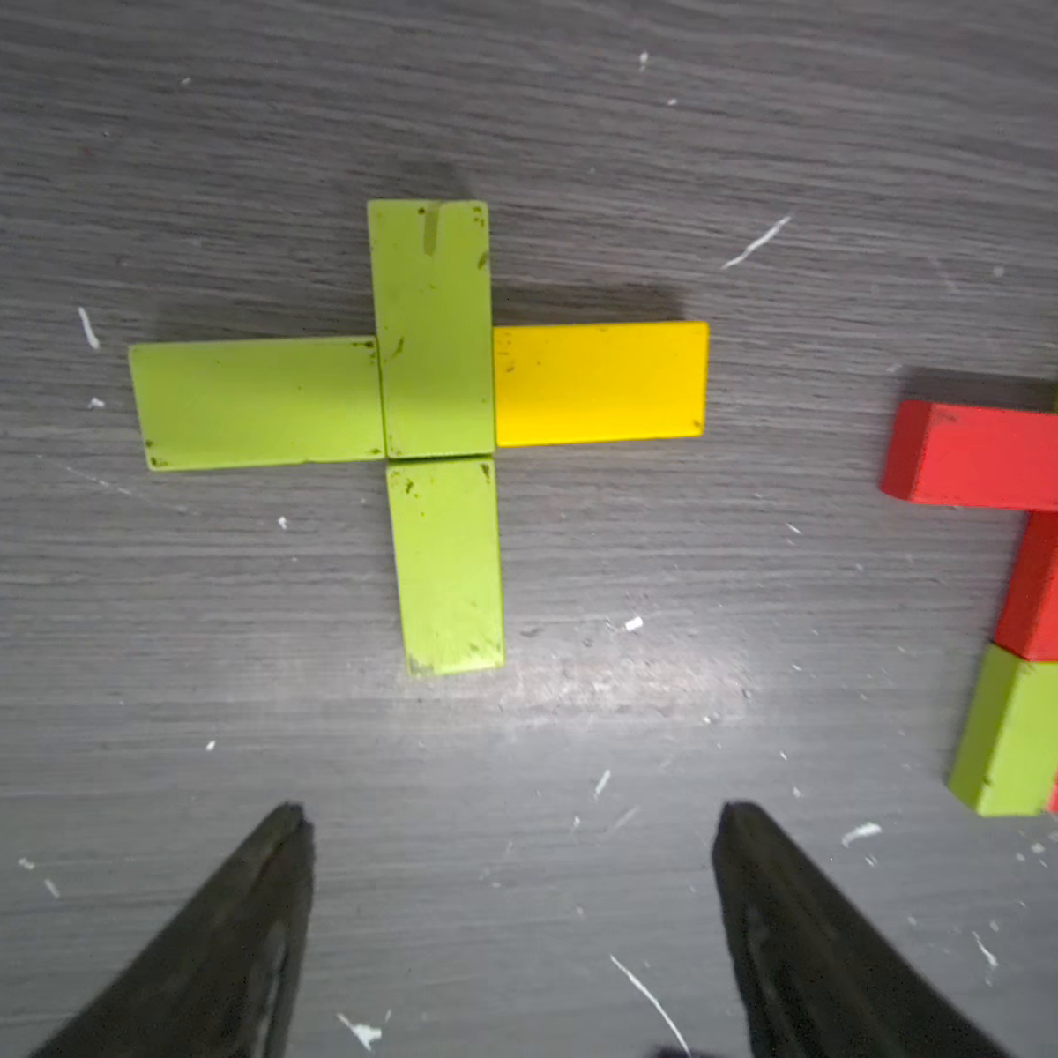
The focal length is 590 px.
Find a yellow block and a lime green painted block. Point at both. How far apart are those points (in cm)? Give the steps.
Yellow block: at (591, 380), depth: about 16.4 cm
Lime green painted block: at (279, 402), depth: about 15.4 cm
Offset across the image: about 8.3 cm
Depth offset = 16.4 - 15.4 = 1.0 cm
Distance = sqrt(offset across the image^2 + depth offset^2) = sqrt(8.3^2 + 1.0^2) = 8.4 cm
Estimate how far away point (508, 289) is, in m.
0.170
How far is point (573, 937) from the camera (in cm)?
22.4
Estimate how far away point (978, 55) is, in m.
0.170
